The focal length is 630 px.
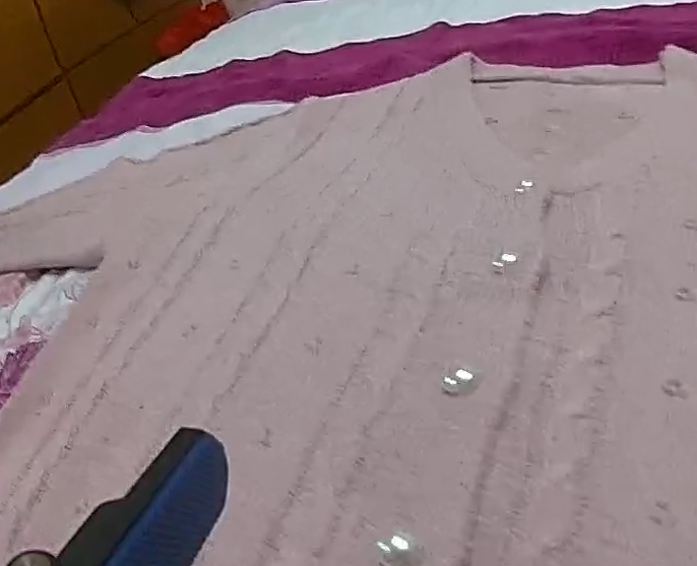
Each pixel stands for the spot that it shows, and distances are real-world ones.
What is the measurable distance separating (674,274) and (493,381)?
0.288ft

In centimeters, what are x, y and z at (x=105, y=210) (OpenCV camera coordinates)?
(-18.9, -5.2, 45.1)

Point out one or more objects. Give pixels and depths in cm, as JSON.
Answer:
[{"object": "pink cardigan", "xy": [610, 326], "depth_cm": 21.4}]

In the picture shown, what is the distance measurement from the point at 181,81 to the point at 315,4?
28.0 centimetres

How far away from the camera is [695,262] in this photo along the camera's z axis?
225mm

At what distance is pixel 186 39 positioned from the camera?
2261 millimetres

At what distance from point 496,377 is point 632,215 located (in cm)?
11.1

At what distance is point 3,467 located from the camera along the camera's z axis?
0.832 feet

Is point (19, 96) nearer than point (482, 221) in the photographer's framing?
No

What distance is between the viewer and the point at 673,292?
21.6 centimetres

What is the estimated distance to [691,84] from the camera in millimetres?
339

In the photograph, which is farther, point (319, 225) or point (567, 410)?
point (319, 225)

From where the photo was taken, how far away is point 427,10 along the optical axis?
26.79 inches

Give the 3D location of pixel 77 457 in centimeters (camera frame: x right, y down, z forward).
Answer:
(-12.0, 7.4, 24.5)

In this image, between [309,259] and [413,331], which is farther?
[309,259]

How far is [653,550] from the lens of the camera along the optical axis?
14.4cm

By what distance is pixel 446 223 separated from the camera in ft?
0.975

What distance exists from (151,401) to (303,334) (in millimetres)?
74
